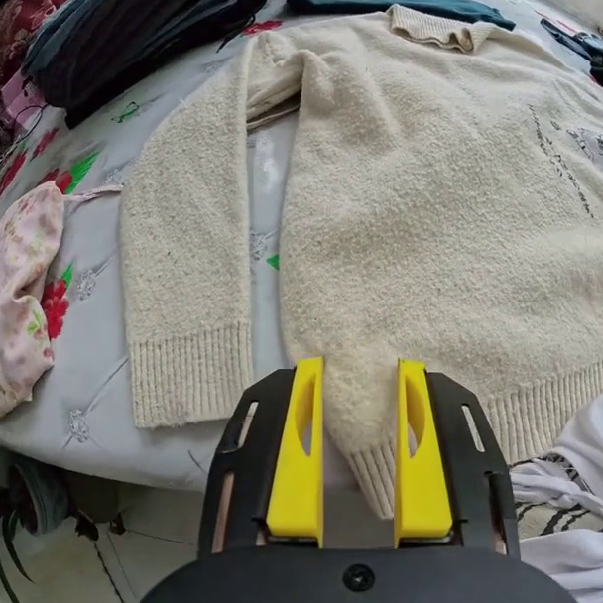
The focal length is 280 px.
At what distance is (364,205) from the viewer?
0.200 metres

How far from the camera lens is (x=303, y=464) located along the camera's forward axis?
0.071 metres

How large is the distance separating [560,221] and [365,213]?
0.611 ft

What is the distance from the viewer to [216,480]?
0.224 ft

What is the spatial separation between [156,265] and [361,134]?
0.204 m

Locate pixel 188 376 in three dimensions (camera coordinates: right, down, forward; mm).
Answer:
(-87, 52, 202)

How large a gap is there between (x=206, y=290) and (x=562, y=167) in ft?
1.212

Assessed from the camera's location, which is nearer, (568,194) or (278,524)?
(278,524)

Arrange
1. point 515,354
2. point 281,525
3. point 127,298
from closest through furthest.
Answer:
point 281,525 < point 515,354 < point 127,298

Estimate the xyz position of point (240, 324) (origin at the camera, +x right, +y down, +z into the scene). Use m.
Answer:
(-0.045, 0.016, 0.206)

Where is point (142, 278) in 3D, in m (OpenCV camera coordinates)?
(-0.136, -0.024, 0.225)

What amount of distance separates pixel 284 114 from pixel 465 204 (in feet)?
0.680

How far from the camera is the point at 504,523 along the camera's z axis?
0.135 ft

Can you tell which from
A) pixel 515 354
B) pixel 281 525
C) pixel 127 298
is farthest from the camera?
pixel 127 298

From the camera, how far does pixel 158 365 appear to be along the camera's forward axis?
20.4cm

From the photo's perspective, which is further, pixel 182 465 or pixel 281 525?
pixel 182 465

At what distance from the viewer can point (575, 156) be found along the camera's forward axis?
0.649ft

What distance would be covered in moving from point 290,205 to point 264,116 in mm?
137

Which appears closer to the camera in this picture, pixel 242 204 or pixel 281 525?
pixel 281 525

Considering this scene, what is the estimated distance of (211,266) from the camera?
22.7 centimetres

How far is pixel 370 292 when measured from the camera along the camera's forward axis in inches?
7.32

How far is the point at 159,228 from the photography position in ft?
0.777

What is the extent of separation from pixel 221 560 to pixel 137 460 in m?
0.206
